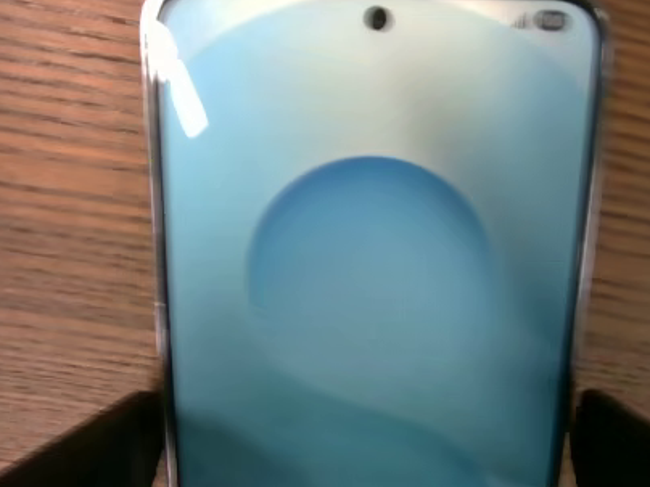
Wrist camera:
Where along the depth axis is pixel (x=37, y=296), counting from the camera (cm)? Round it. 10 cm
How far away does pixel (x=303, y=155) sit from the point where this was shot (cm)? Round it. 8 cm
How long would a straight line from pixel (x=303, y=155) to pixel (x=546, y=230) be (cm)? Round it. 4 cm
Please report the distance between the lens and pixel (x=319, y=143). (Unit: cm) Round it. 8 cm
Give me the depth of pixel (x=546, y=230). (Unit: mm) 81 mm
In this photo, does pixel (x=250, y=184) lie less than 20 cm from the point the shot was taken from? yes
